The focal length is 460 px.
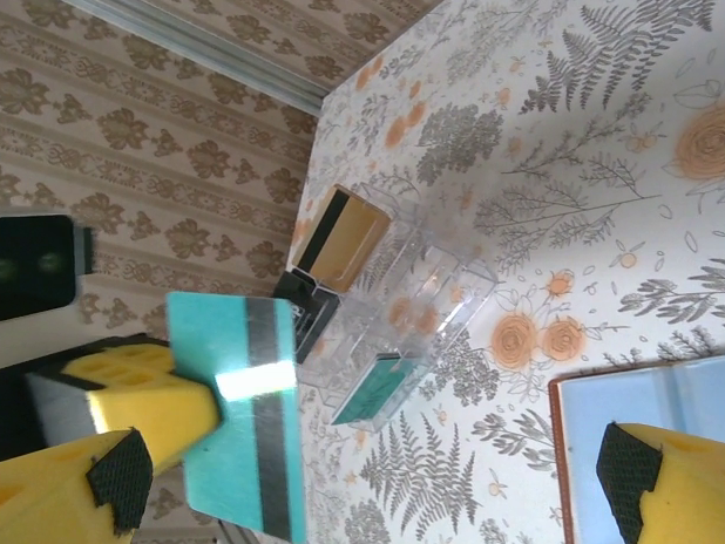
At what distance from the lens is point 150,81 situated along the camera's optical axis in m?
0.744

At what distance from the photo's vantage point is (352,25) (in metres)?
0.677

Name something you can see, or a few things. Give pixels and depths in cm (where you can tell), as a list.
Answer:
- green card [373, 392]: 41.5 cm
- orange-tan card [344, 237]: 39.1 cm
- clear tray [444, 292]
- teal card [238, 409]: 15.5 cm

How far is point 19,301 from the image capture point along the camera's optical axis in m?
0.183

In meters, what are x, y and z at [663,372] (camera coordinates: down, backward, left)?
(0.052, -0.233, -0.156)

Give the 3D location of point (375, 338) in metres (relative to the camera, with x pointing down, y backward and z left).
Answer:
(0.071, -0.492, -0.015)

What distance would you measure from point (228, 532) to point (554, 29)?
791mm

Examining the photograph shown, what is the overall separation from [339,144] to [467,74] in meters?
0.283

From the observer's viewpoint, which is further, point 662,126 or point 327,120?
point 327,120

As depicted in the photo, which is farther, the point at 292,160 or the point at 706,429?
the point at 292,160

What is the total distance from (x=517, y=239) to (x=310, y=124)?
0.633 m

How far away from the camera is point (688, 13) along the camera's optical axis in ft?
0.912

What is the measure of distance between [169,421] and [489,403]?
0.248 meters

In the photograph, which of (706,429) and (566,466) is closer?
(706,429)

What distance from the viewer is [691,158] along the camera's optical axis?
0.838 feet

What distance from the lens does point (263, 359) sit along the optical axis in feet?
0.484

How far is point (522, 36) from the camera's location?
0.404 metres

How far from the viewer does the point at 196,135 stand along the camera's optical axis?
2.552 feet
